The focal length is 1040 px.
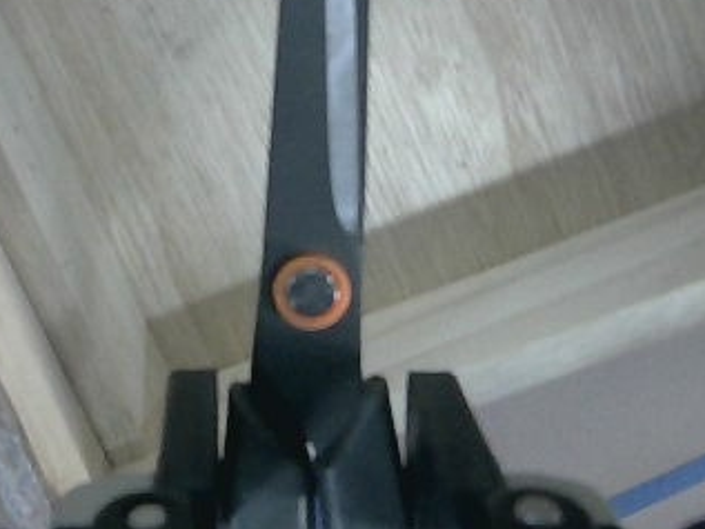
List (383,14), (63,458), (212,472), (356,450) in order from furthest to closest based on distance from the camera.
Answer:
(383,14)
(63,458)
(356,450)
(212,472)

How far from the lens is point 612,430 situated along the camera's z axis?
0.408 m

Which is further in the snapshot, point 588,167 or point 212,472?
point 588,167

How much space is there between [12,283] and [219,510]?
0.322 feet

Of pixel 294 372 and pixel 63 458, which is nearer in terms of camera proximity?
pixel 294 372

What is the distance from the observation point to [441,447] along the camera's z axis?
0.439 ft

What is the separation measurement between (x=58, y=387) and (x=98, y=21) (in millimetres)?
88

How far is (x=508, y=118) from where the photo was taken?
0.251 meters

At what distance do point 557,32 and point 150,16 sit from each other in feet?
0.314

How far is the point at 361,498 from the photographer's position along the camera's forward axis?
0.145 m

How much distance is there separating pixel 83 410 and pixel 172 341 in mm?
42

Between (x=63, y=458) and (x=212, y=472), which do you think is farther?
(x=63, y=458)

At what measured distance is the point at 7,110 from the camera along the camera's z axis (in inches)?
8.96

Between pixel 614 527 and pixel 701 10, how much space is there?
0.165 m

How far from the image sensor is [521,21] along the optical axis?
0.801 feet

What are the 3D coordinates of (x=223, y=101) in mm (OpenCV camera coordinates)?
(-31, -39, 247)

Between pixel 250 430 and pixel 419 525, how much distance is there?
2.6 centimetres

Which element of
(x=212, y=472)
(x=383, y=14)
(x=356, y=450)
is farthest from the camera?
(x=383, y=14)

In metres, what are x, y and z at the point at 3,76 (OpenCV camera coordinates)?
(-0.080, -0.043, 0.229)

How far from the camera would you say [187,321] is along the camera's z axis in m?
0.262

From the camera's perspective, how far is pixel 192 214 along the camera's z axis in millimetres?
255

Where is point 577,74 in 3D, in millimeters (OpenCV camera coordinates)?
(53, -45, 249)

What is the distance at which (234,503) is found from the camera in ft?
0.471
